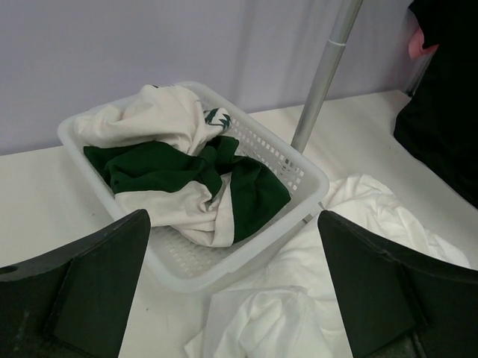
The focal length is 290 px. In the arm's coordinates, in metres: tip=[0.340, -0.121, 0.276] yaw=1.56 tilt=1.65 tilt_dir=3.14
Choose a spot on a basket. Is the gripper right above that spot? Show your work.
Basket: pixel (187, 266)
Going straight down, the gripper lands at: (218, 349)
Gap right in the picture ~ -0.049 m
Gap up in the picture ~ 0.111 m
Picture right, in the arm's axes = (cos(yaw), sin(yaw)) = (cos(1.56), sin(1.56)) = (0.011, 1.000)
Picture up, in the arm's axes = (-sin(yaw), cos(yaw)) = (-1.000, 0.011)
Move = gap right * picture right + gap up * picture up = -0.049 * (0.011, 1.000) + 0.111 * (-1.000, 0.011) = (-0.112, -0.048) m
New position = tip + move = (0.340, -0.121) + (-0.112, -0.048) = (0.228, -0.169) m
Length of the move = sqrt((-0.112)**2 + (-0.048)**2) = 0.122 m
Lined up (within 0.02 m)? 0.122 >= 0.02, so no
